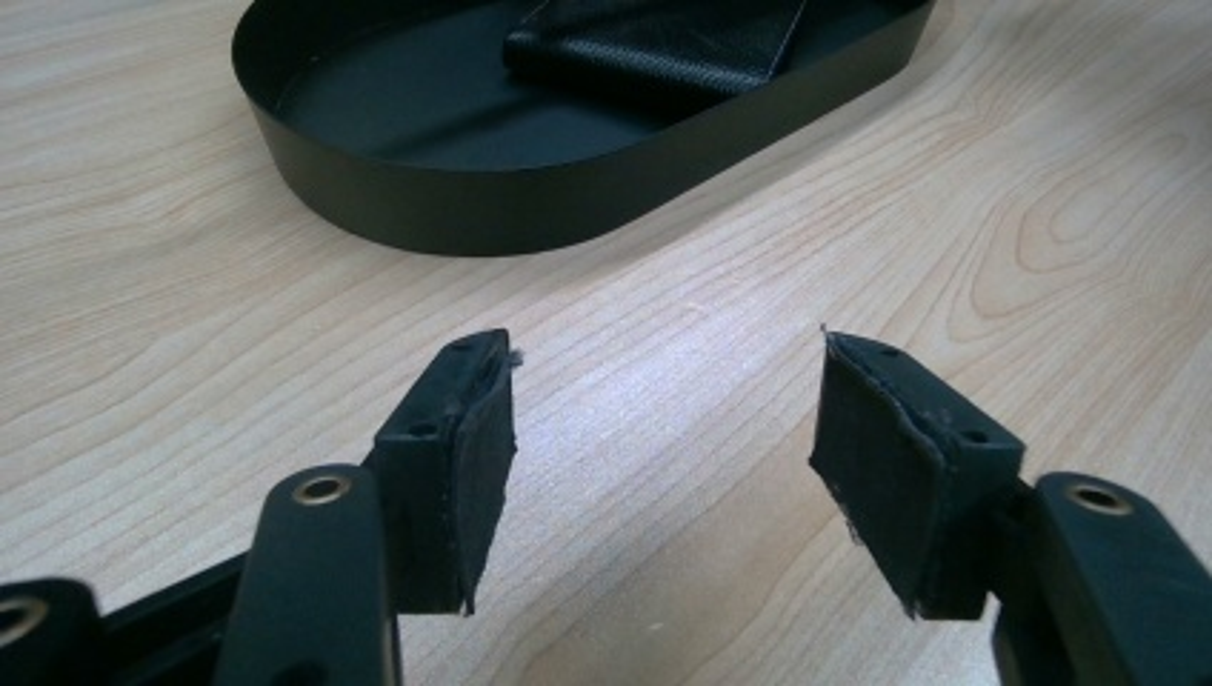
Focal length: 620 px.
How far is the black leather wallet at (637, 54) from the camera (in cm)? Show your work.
Real span ~ 10.3 cm
Edges: (504, 54), (787, 54)
Apparent span = 787 - 504 = 283 px
Depth = focal length * real span / apparent span = 620 * 10.3 / 283 = 22.6 cm
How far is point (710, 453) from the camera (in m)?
0.15
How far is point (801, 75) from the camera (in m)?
0.21
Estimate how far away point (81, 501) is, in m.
0.13
